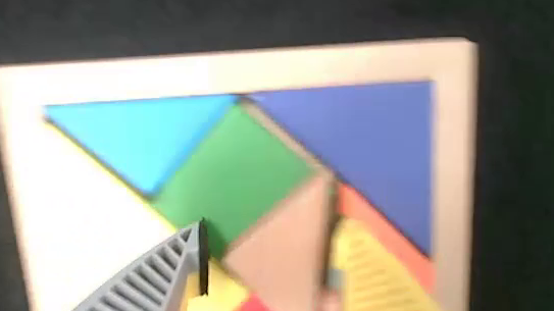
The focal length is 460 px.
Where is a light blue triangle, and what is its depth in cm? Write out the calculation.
Location: (142, 138)
Opposite edges: (139, 100), (145, 193)
Span in pixels = sqrt((145 - 139)**2 + (193 - 100)**2) = 93 px
Actual span ~ 2.5 cm
Depth = focal length * actual span / span in pixels = 460 * 2.5 / 93 = 12.4 cm
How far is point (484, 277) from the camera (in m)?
0.139
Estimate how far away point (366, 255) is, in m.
0.112
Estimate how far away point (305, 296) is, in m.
0.132
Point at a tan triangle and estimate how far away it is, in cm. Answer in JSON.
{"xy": [278, 258], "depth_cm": 12.9}
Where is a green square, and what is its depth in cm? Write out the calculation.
Location: (242, 170)
Opposite edges: (204, 217), (275, 136)
Span in pixels = sqrt((275 - 204)**2 + (217 - 136)**2) = 108 px
Actual span ~ 3.0 cm
Depth = focal length * actual span / span in pixels = 460 * 3.0 / 108 = 12.8 cm
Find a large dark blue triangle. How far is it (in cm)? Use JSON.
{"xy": [368, 131], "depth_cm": 12.4}
